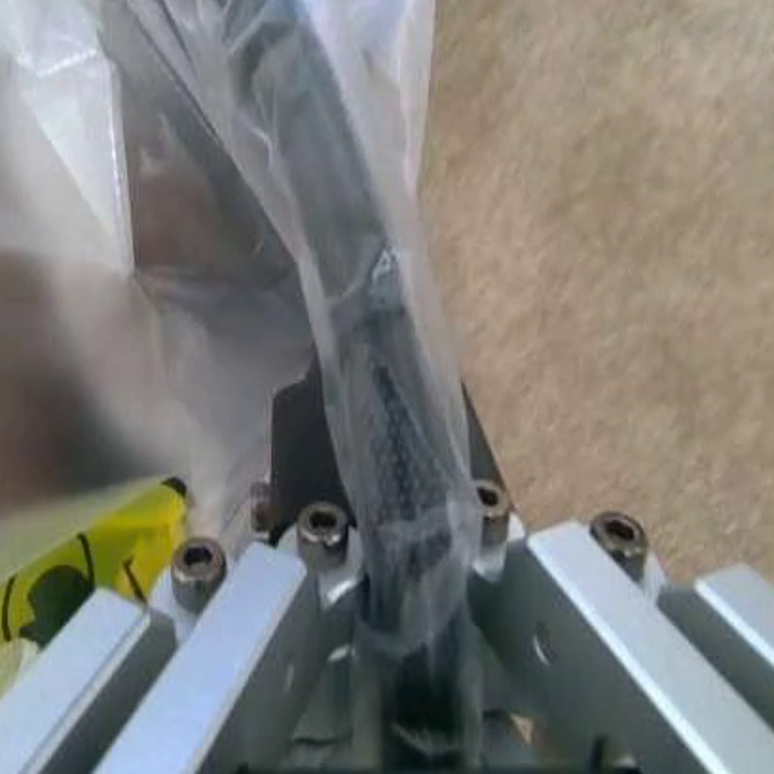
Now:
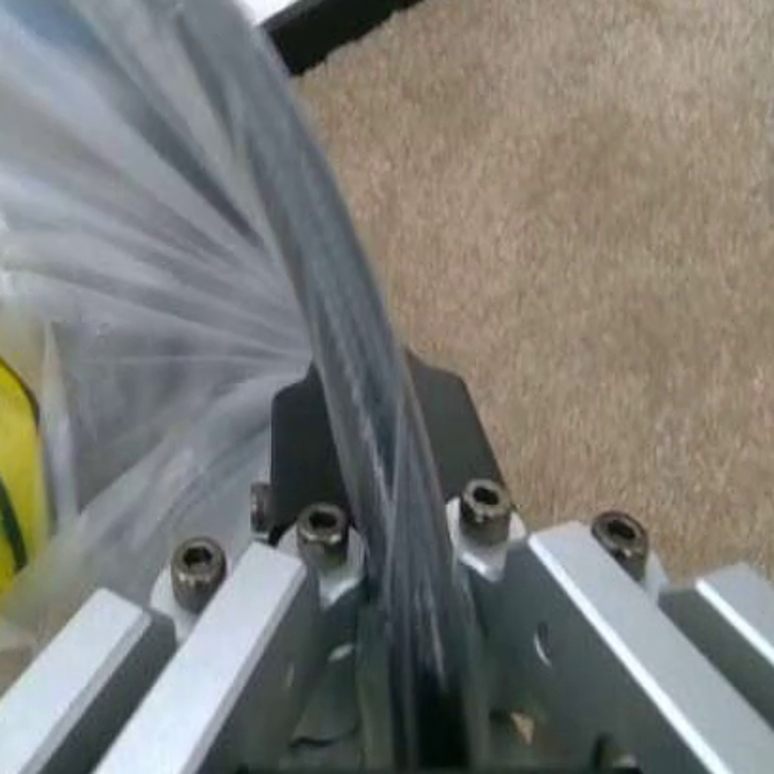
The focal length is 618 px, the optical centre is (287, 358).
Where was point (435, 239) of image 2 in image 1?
[451, 251]
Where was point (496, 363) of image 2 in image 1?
[518, 388]
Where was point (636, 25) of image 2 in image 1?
[661, 23]
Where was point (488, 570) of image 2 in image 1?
on the gripper
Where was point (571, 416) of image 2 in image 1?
[598, 448]
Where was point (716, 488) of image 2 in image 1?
[748, 528]
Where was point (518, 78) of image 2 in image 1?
[537, 76]
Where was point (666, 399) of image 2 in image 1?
[696, 432]
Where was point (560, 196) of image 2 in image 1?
[583, 208]
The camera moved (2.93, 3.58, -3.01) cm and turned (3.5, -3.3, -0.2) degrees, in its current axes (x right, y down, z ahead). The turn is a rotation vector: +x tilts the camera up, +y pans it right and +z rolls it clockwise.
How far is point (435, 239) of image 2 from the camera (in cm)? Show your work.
Match in image 1: (451, 251)
Lens distortion: small, but non-square pixels can throw off triangulation
Estimated depth ≈ 44.5 cm
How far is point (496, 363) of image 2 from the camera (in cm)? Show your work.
Match in image 1: (518, 388)
Lens distortion: small
Without the rotation = (518, 388) rotated by (-3.5, 3.3, 0.2) degrees = (561, 428)
Shift in x = 561 − 496 = 65 px
Pixels from centre = 561 − 287 = 274 px
Depth = (focal length × move right − pixels from centre × move ahead) ÷ shift = (618 × 2.93 − 274 × (-3.01)) ÷ 65 = (1810.74 − (-824.74)) ÷ 65 = 2635.48 ÷ 65 = 40.5 cm
